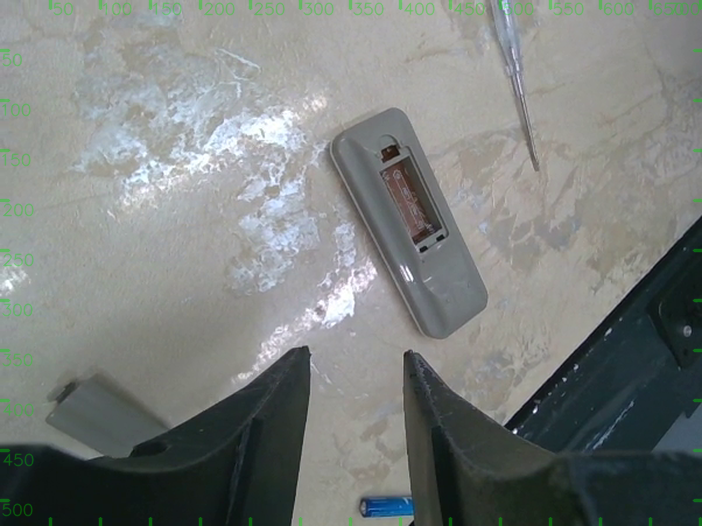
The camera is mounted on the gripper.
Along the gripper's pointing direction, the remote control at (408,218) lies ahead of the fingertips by 12 centimeters.
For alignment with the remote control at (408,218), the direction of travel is right.
